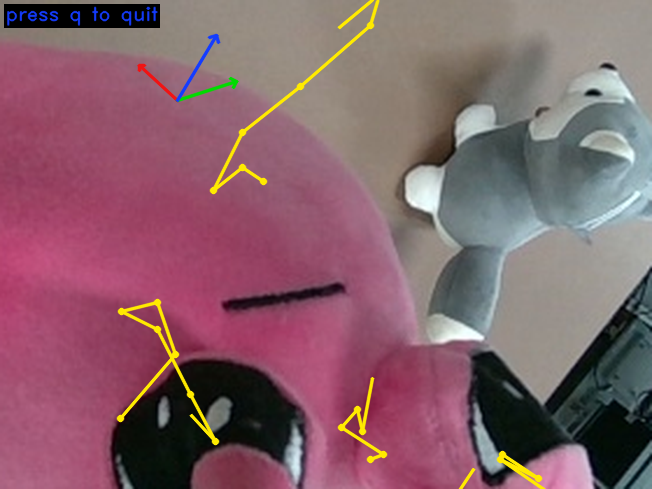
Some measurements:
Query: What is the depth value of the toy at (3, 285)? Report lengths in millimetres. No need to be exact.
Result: approx. 186mm
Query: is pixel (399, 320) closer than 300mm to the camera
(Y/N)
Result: Y
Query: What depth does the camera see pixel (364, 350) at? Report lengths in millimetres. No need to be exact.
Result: approx. 196mm
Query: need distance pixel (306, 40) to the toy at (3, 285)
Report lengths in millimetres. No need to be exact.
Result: approx. 474mm
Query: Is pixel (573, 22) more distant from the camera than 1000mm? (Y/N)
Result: N
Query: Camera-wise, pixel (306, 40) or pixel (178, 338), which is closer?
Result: pixel (178, 338)
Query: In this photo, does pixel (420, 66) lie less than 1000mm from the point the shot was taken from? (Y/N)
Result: Y
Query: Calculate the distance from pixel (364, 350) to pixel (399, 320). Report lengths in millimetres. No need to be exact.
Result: approx. 13mm
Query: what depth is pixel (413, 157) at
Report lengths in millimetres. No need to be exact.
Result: approx. 762mm
